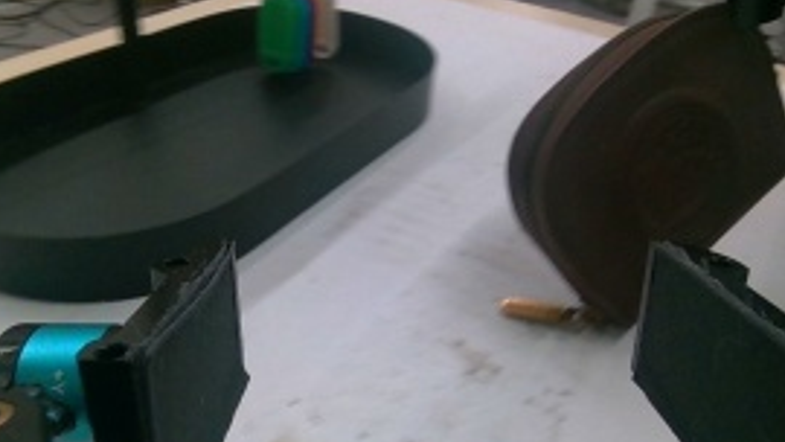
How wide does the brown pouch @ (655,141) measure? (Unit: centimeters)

10.9 centimeters

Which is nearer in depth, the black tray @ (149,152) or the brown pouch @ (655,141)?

the brown pouch

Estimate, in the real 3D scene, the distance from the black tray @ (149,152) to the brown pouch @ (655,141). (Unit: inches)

9.3 inches

